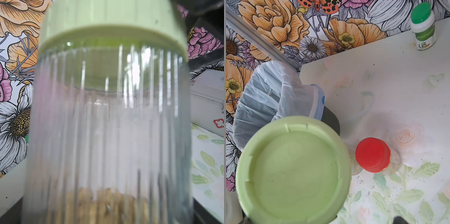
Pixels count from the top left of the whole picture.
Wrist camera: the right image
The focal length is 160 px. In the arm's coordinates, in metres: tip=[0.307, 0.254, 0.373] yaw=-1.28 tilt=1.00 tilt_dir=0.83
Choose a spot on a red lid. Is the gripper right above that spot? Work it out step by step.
Red lid: at (373, 154)
Where the gripper would land: (322, 223)
Error right in the picture: about -0.050 m (measured in the arm's xy plane; from this camera angle, the point appears right of the landing spot)
Error up in the picture: about 0.091 m
Picture right, in the arm's axes = (cos(yaw), sin(yaw)) = (cos(-1.28), sin(-1.28)) = (0.287, -0.958)
Picture up, in the arm's axes = (-sin(yaw), cos(yaw)) = (0.958, 0.287)
Move = error right * picture right + error up * picture up = -0.050 * (0.287, -0.958) + 0.091 * (0.958, 0.287) = (0.073, 0.074) m
Goal = tip + move = (0.307, 0.254) + (0.073, 0.074) = (0.380, 0.328) m
Distance to move = sqrt(0.073^2 + 0.074^2) = 0.104 m
Lined up (within 0.02 m)? 0.104 >= 0.02, so no
